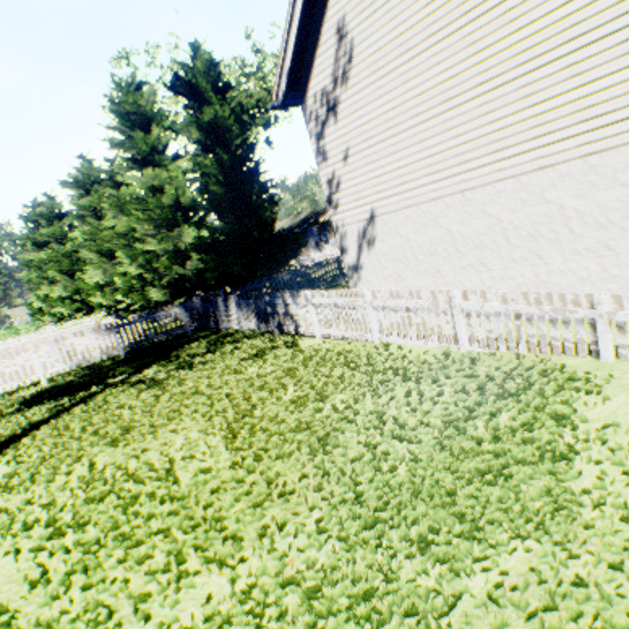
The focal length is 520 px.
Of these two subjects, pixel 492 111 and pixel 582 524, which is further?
pixel 492 111

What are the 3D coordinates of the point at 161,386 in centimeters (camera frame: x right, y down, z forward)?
(-351, 170, 1275)

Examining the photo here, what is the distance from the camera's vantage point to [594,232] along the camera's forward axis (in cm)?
782

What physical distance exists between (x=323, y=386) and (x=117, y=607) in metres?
4.85

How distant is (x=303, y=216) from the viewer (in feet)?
222

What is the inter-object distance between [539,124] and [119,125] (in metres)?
26.8

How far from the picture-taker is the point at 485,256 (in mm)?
9795

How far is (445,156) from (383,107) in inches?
76.7

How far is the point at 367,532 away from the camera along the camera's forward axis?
4.17m

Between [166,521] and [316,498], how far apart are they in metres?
1.62

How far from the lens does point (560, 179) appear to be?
8.05m

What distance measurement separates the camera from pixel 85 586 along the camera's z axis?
4767mm

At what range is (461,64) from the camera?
899 centimetres

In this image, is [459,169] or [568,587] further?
[459,169]

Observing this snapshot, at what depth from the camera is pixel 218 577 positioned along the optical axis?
14.2ft

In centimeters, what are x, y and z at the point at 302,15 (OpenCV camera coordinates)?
(-20, -651, 1150)

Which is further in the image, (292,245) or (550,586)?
(292,245)

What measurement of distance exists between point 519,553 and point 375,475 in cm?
179

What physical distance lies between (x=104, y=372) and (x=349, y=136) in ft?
37.5

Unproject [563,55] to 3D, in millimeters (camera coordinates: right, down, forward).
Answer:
(3769, -3908, 7457)

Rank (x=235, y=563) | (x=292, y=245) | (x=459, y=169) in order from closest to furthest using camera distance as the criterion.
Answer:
(x=235, y=563) → (x=459, y=169) → (x=292, y=245)

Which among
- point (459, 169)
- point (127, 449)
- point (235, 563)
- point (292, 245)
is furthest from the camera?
point (292, 245)

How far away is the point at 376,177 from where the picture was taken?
1172 centimetres
